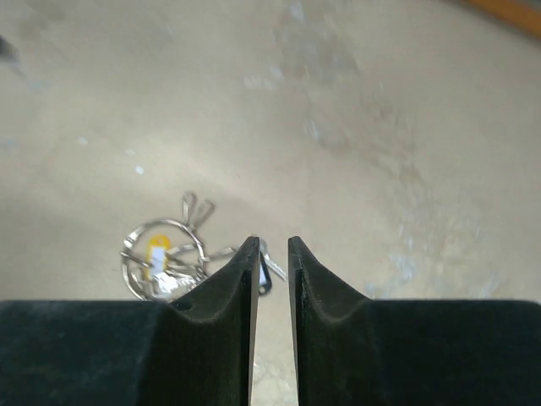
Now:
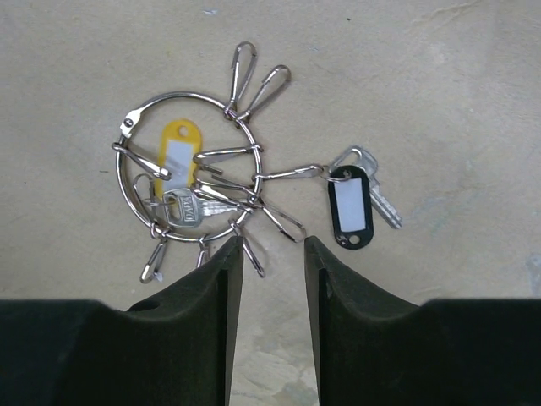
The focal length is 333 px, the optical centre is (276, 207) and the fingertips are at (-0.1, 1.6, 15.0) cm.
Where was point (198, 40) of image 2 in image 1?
[165, 194]
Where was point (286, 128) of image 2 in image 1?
[215, 232]
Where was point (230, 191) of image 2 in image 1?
[187, 270]
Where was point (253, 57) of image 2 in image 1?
[194, 198]
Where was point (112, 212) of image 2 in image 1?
[117, 293]
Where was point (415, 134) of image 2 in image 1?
[282, 224]
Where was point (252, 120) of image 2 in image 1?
[197, 231]
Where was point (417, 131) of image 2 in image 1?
[283, 223]
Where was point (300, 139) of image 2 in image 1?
[223, 236]
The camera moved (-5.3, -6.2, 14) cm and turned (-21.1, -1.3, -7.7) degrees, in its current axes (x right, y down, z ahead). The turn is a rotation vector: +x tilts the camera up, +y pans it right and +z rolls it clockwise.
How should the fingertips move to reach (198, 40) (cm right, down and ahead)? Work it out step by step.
In image 1: (165, 194)
Lens distortion: small, but the parallax is too slight for a reliable depth
Depth by eye ≈ 17.0 cm
Right of the camera = (x − centre x) × depth / focal length = (198 − 276) × 17.0 / 333 = -4.0 cm
Down from the camera = (y − centre y) × depth / focal length = (40 − 207) × 17.0 / 333 = -8.5 cm
From the fingertips = (right, down, depth) − fingertips = (-4.0, -8.5, 17.0) − (-0.1, 1.6, 15.0) = (-3.9, -10.1, 2.0) cm
Between the fingers? no
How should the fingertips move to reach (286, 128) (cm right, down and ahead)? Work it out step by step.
In image 1: (215, 232)
Lens distortion: small
With the camera's turn undone = (215, 232) rotated by (21.1, 1.3, 7.7) degrees = (226, 98)
Disparity in x = 226 − 286 = -60 px
Pixels from centre = 226 − 276 = -50 px
Depth = (focal length × move right − pixels from centre × move ahead) / disparity = (333 × (-5.3) − (-50) × 14) / (-60) = (-1764.9 − (-700)) / (-60) = -1064.9 / (-60) = 17.7 cm
Right of the camera = (x − centre x) × depth / focal length = (286 − 276) × 17.7 / 333 = 0.5 cm
Down from the camera = (y − centre y) × depth / focal length = (128 − 207) × 17.7 / 333 = -4.2 cm
From the fingertips = (right, down, depth) − fingertips = (0.5, -4.2, 17.7) − (-0.1, 1.6, 15.0) = (0.6, -5.8, 2.7) cm
Between the fingers? no
